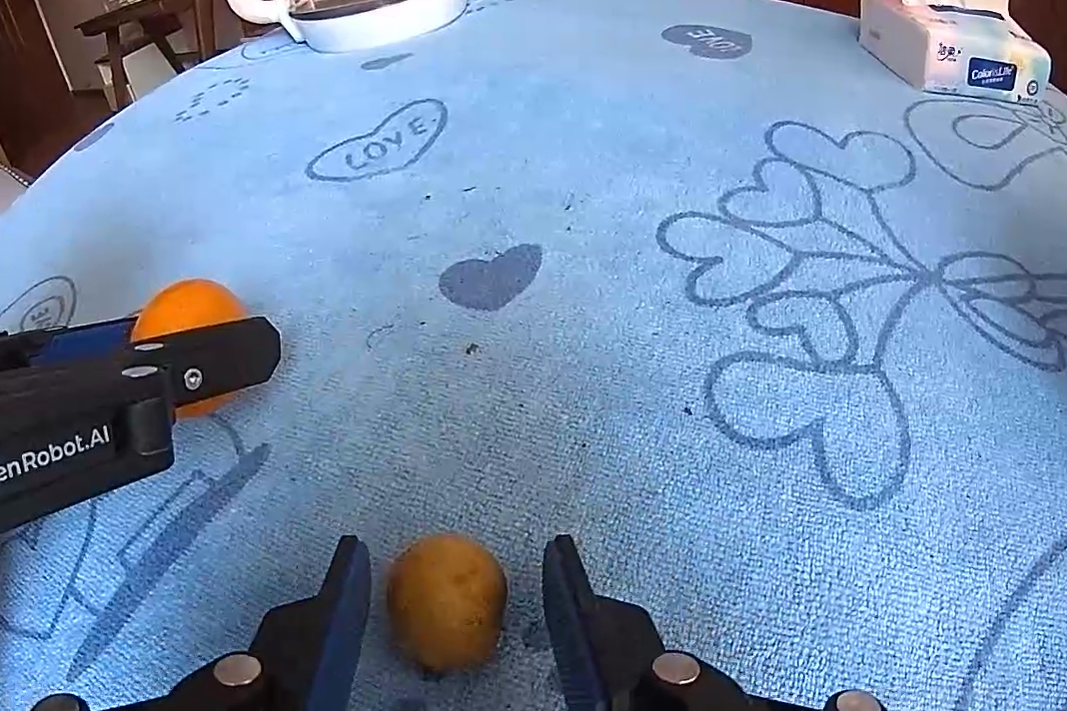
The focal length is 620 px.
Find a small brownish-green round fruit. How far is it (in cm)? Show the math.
Pixel: (449, 586)
Edge pixels: (387, 602), (506, 602)
Apparent size = 506 − 387 = 119 px
Physical size ≈ 2.4 cm
Distance from the camera = focal length × physical size / apparent size = 620 × 2.4 / 119 = 12.5 cm
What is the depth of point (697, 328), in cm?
17.4
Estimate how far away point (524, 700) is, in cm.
11.4
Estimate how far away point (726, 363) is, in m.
0.163
